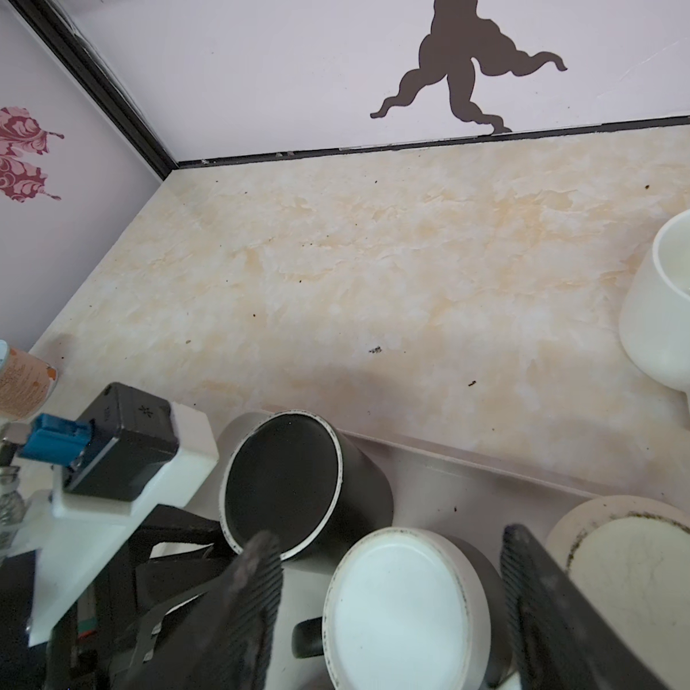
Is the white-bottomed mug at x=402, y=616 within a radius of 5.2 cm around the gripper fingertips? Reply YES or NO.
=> NO
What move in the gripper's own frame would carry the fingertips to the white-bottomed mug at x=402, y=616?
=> 0.8 cm right; 9.2 cm down; 3.5 cm forward
